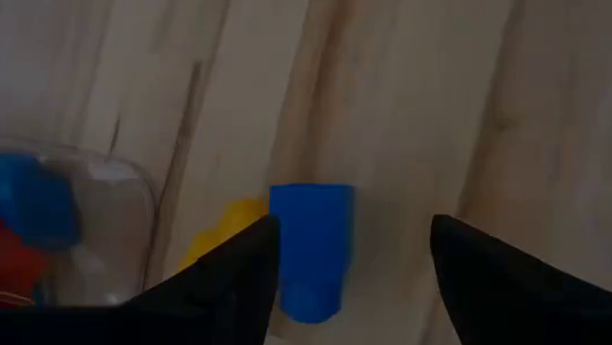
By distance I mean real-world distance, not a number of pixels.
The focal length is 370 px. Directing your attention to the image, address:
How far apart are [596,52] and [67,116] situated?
0.898 feet

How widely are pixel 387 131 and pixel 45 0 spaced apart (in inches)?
8.48

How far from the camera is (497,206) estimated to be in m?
0.162

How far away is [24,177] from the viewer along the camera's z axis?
0.660 feet

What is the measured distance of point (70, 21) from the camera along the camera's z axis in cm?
22.1

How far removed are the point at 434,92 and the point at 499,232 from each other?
0.070 metres

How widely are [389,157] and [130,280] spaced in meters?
0.155

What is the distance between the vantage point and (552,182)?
15.7 cm

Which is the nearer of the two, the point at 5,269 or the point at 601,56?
the point at 601,56

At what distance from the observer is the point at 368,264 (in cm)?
17.7

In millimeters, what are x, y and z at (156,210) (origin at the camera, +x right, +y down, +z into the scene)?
(-81, 21, 206)

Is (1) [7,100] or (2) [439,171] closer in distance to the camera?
(2) [439,171]

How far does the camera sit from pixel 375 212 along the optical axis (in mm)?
176

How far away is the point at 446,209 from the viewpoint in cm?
16.8

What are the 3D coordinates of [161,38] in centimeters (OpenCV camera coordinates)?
(-7.9, -7.3, 20.6)

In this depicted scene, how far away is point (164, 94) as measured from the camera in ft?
0.673

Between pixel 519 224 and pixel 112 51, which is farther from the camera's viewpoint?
pixel 112 51
